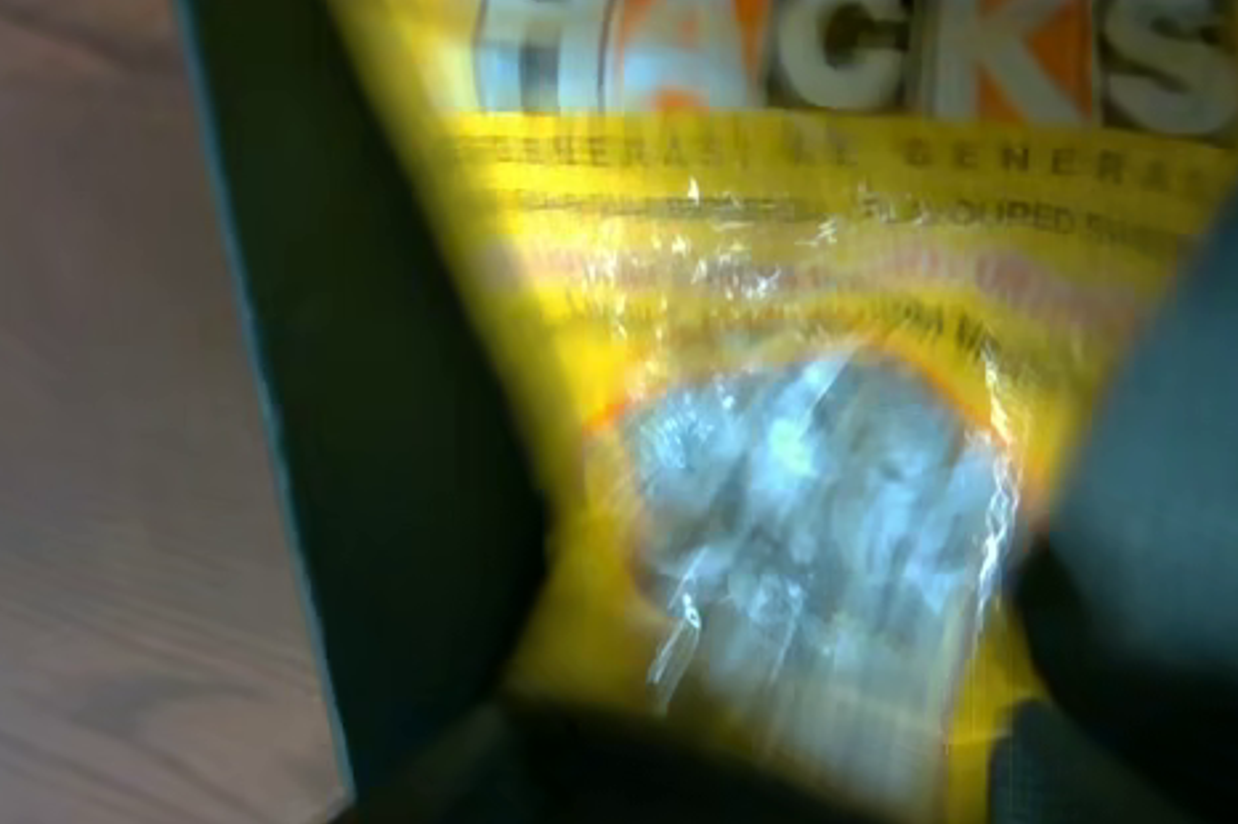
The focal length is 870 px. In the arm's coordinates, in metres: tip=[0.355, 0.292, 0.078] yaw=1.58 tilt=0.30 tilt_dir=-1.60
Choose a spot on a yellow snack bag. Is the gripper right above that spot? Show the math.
Yellow snack bag: pixel (824, 203)
Going straight down, the gripper lands at: (835, 557)
Error right in the picture ≈ -0.003 m
Error up in the picture ≈ 0.055 m
Picture right, in the arm's axes = (cos(yaw), sin(yaw)) = (cos(1.58), sin(1.58)) = (-0.009, 1.000)
Picture up, in the arm's axes = (-sin(yaw), cos(yaw)) = (-1.000, -0.009)
Move = error right × picture right + error up × picture up = -0.003 × (-0.009, 1.000) + 0.055 × (-1.000, -0.009) = (-0.055, -0.003) m
Goal = tip + move = (0.355, 0.292) + (-0.055, -0.003) = (0.300, 0.289) m
Distance to move = √((-0.055)² + (-0.003)²) = 0.055 m
Lined up (within 0.02 m)? 0.055 ≥ 0.02, so no
